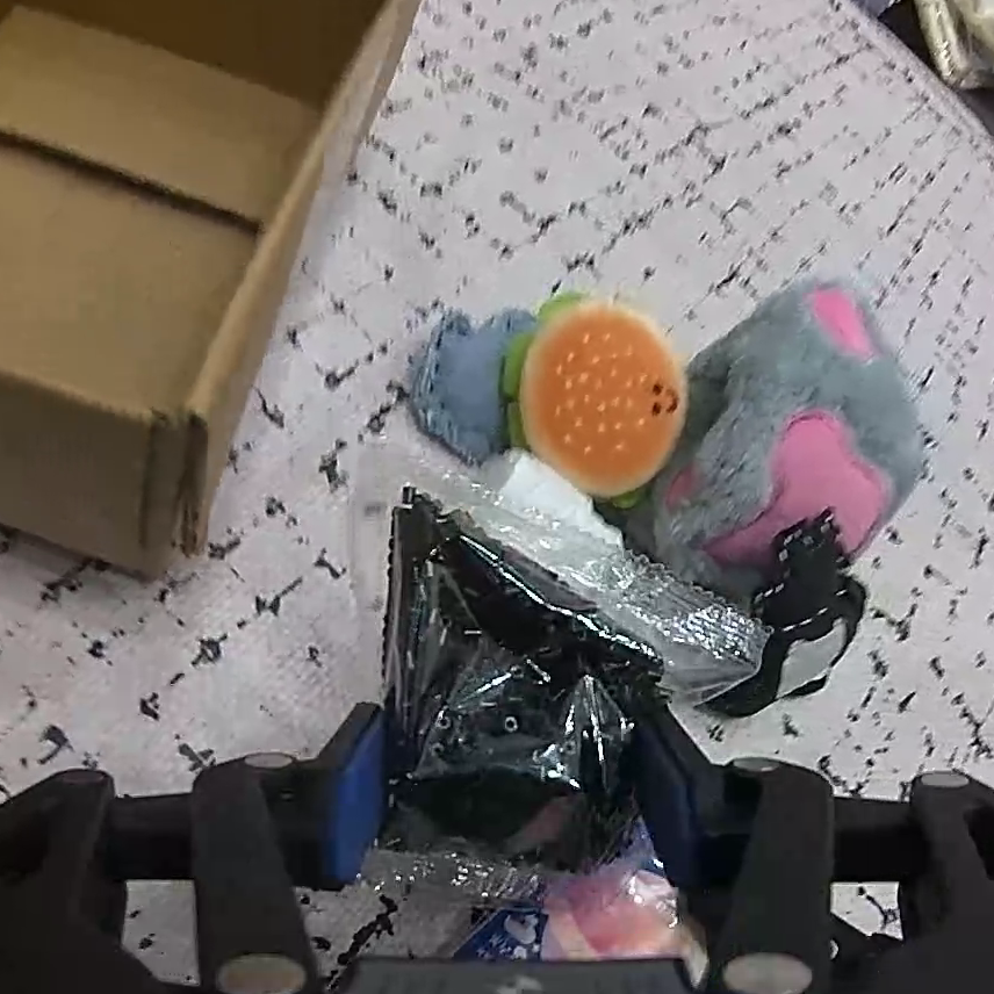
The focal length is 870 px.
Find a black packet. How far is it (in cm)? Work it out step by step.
Location: (513, 690)
Endpoints: (496, 854), (529, 561)
Apparent span = sqrt((529 - 496)^2 + (854 - 561)^2) = 295 px
Physical span ≈ 5.0 cm
Depth = focal length * physical span / apparent span = 870 * 5.0 / 295 = 14.7 cm
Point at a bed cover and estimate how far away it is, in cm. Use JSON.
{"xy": [629, 98], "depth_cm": 35.5}
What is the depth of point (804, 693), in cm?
25.6
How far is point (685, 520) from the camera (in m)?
0.226
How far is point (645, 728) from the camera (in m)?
0.135
